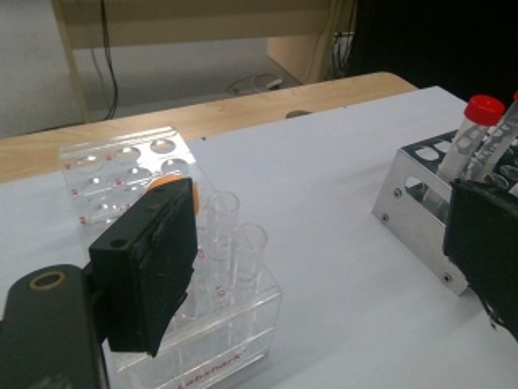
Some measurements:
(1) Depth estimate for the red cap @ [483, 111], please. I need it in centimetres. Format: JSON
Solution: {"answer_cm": 21.8}
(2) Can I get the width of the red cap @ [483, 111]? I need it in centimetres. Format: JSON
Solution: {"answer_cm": 2.1}
